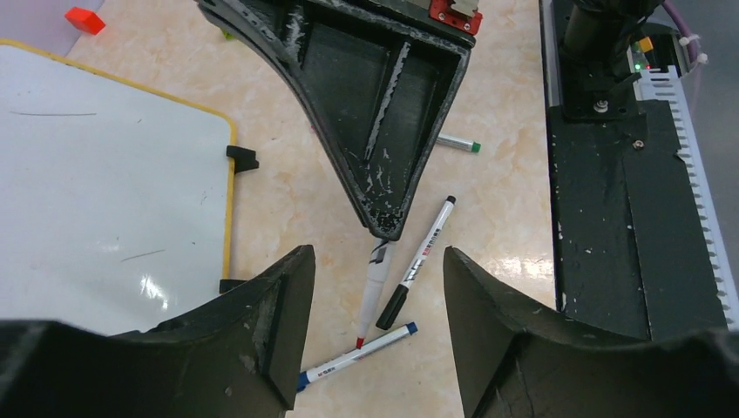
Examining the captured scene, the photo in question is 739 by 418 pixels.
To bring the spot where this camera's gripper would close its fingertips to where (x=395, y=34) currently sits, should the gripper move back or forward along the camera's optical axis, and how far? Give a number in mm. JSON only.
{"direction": "back", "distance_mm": 18}

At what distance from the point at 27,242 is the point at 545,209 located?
42.1 centimetres

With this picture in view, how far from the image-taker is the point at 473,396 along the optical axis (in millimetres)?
93

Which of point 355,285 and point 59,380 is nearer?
point 59,380

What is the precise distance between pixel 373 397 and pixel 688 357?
0.306 meters

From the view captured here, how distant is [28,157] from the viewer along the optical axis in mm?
290

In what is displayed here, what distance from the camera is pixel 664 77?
1.302 ft

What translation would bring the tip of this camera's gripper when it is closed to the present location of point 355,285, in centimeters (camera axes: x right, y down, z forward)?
(-1.9, 5.2, 20.2)

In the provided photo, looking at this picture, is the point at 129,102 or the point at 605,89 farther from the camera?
the point at 605,89

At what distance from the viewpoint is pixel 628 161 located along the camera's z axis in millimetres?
356

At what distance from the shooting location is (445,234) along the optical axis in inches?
14.15

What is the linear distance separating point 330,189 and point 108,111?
0.721 ft

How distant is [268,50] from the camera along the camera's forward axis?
128 mm

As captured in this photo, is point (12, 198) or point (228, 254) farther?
point (228, 254)

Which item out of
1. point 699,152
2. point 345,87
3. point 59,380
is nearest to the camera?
point 59,380

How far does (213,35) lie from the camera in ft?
1.818

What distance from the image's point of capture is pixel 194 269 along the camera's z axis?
33.6cm

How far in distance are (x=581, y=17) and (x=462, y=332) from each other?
1.284ft

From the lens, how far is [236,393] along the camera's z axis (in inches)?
2.75

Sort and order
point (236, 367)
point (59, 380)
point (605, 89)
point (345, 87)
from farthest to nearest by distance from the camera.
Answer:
point (605, 89), point (345, 87), point (236, 367), point (59, 380)

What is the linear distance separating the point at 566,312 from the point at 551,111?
0.211m

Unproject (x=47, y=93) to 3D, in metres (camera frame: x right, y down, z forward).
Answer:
(-0.281, -0.099, 0.319)

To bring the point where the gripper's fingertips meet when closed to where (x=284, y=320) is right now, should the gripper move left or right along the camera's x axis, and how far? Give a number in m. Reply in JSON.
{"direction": "left", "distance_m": 0.025}

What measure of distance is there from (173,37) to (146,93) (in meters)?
0.246

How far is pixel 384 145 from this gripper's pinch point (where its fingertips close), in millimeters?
45

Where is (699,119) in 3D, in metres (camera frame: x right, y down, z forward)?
(0.319, -0.088, 0.367)

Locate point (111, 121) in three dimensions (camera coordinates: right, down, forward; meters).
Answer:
(-0.244, -0.081, 0.345)
